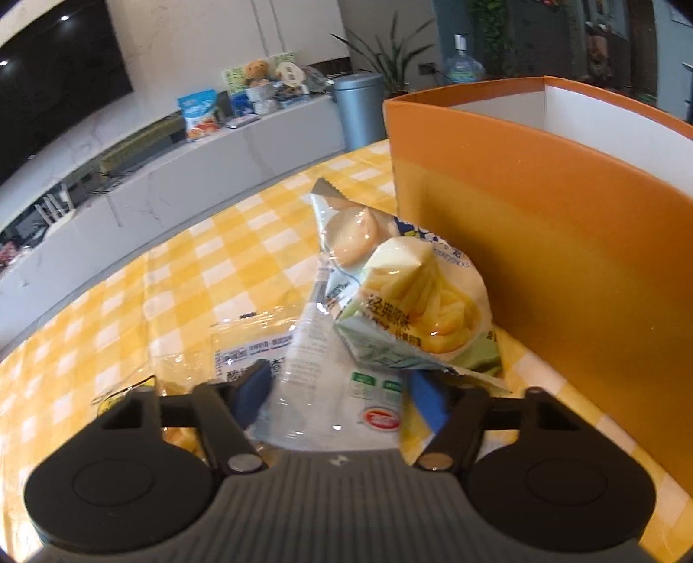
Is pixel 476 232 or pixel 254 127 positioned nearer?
pixel 476 232

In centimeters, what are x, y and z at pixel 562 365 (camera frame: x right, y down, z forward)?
(11.3, 3.9, 13.7)

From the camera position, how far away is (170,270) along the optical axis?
0.940 ft

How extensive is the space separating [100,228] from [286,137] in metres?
0.938

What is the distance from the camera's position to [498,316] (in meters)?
0.171

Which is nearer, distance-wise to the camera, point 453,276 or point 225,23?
point 453,276

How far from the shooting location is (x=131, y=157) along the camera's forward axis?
4.051ft

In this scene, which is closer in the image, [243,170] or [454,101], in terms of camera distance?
[454,101]

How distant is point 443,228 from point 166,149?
5.227ft

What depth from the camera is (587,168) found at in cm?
8.5

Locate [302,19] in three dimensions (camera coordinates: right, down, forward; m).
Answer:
(-0.209, -1.381, 1.234)

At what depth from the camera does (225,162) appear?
1.283m

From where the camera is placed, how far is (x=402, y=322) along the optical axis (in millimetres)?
105

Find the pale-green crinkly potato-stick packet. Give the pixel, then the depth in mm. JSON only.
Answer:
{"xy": [412, 312], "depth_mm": 107}

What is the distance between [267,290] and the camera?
0.234m

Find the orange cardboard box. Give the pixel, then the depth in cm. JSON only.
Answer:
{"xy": [542, 260], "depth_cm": 12.5}

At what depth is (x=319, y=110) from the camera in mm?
1349

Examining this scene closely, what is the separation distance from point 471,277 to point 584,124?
0.248 metres

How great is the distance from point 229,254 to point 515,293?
0.233 m
